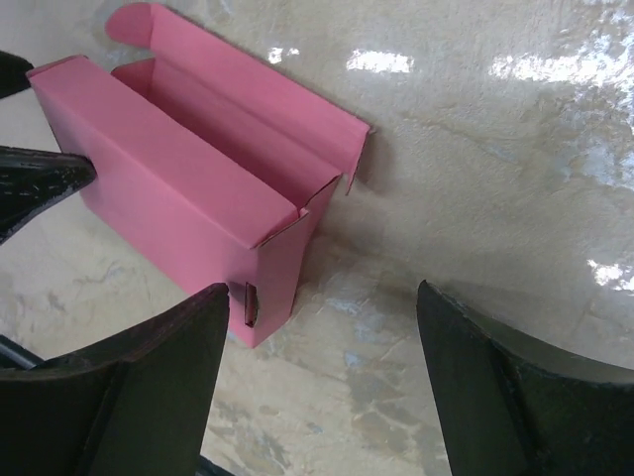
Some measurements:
measured depth of the box at column 178, row 188 (millimetres): 136
distant one of pixel column 52, row 31, pixel column 480, row 228: pixel column 52, row 31
distance camera to pixel column 248, row 220 (millimetres): 131
camera range to pixel column 213, row 352 (millimetres): 127
pixel column 431, row 121 camera depth (millimetres): 142
the box at column 178, row 188 ↔ pixel column 289, row 432 distance (millimetres): 156
pixel column 289, row 432 depth value (millimetres): 221
